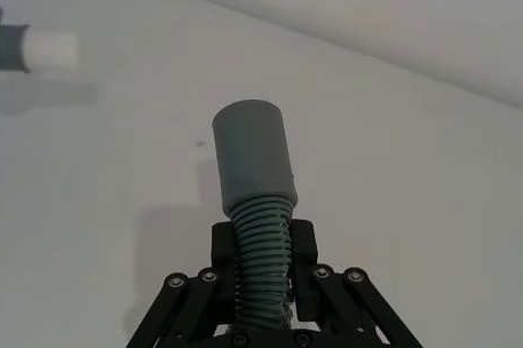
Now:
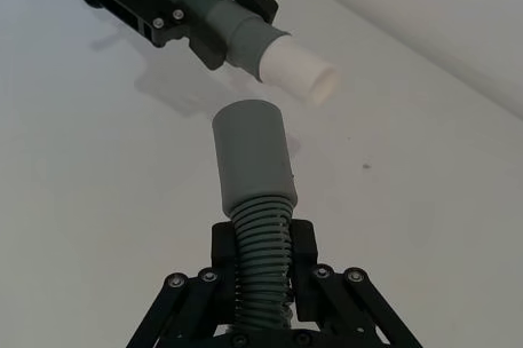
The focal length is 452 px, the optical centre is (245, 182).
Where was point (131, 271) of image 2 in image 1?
out of view
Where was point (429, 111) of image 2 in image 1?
[243, 68]
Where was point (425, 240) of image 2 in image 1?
hidden
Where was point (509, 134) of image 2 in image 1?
[324, 70]
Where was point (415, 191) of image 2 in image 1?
hidden
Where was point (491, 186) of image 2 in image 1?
[320, 126]
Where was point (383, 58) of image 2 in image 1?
[184, 25]
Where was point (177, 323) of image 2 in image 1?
on the gripper
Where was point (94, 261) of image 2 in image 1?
out of view
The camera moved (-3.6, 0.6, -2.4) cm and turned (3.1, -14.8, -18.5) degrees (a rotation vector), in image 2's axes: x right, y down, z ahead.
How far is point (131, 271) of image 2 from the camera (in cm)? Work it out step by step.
In image 1: out of view, so can't triangulate
Estimated depth ≈ 25.2 cm
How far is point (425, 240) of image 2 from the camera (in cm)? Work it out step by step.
In image 1: hidden, so can't triangulate
Estimated depth ≈ 28.4 cm
